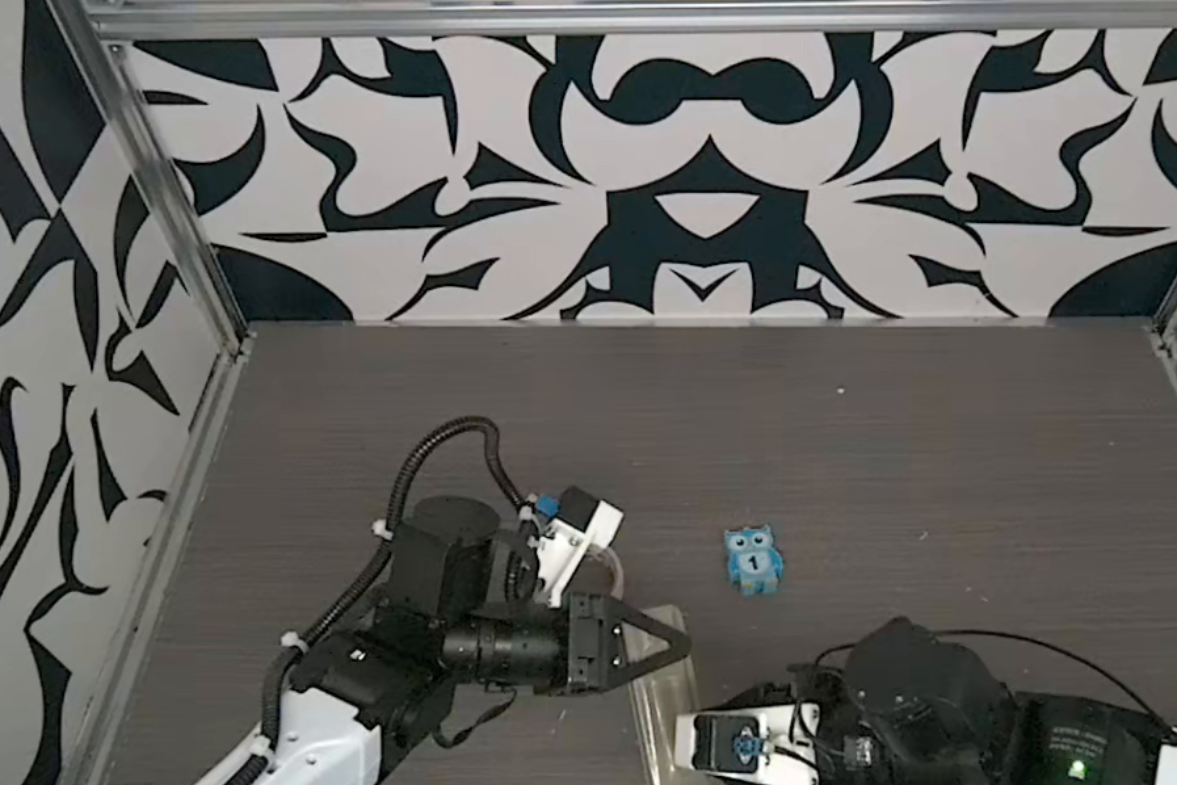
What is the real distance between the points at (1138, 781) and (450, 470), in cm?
42.1
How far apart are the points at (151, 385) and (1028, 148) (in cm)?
100.7
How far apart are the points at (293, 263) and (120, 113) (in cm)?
25.5
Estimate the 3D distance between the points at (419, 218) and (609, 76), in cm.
27.8
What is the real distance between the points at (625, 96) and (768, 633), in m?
0.57
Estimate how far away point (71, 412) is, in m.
0.96
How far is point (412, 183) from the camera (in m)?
1.11
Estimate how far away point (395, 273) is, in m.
1.22
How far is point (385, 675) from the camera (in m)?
0.62
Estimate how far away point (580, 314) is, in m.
1.26
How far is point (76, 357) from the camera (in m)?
0.97
